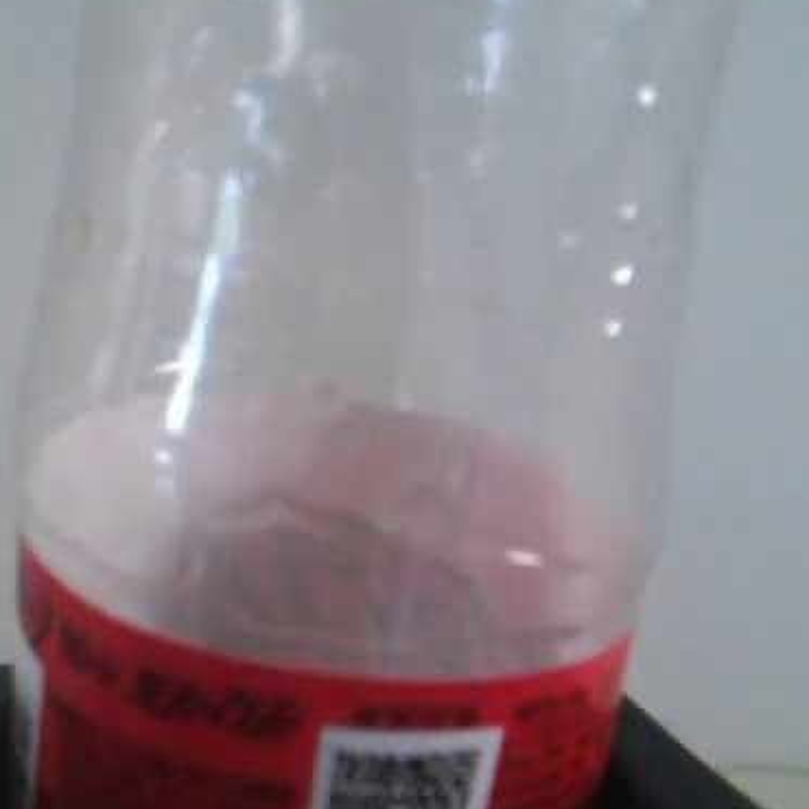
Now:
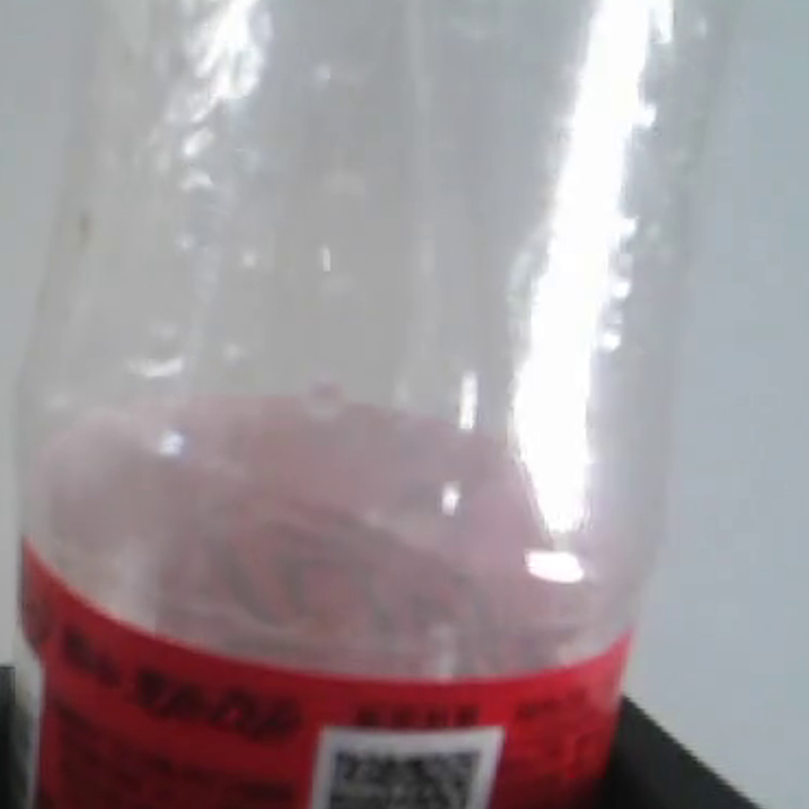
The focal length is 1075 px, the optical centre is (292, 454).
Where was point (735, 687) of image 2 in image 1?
out of view
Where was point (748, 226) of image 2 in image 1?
out of view
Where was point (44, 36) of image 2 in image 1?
out of view
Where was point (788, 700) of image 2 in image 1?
out of view
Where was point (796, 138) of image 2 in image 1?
out of view
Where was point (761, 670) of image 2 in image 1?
out of view
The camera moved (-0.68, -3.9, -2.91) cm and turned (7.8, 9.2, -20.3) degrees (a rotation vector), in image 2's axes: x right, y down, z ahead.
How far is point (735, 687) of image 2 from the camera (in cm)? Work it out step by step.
In image 1: out of view, so can't triangulate
Depth by eye ~ 38.4 cm
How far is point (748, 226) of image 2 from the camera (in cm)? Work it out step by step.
In image 1: out of view, so can't triangulate
Depth by eye ~ 30.8 cm
